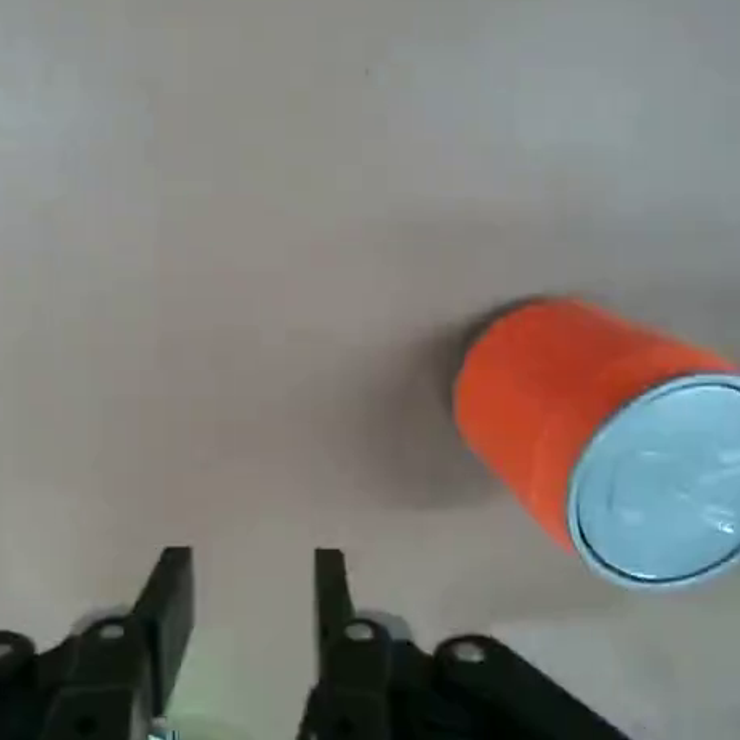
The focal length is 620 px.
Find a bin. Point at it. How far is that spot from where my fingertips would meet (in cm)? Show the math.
Where the fingertips would meet: pixel (255, 580), depth ≈ 15.6 cm
Bin: pixel (590, 436), depth ≈ 40.0 cm
Ahead = object depth − fingertip depth = 40.0 − 15.6 = 24.4 cm
Right of the fingertips ≈ 20.4 cm
Down from the fingertips ≈ -1.3 cm
Distance = √(ahead² + right² + down²) = √(24.4² + 20.4² + (-1.3)²) = 31.8 cm
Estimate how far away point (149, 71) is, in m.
0.484
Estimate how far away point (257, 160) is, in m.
0.514
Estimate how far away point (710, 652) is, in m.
0.735
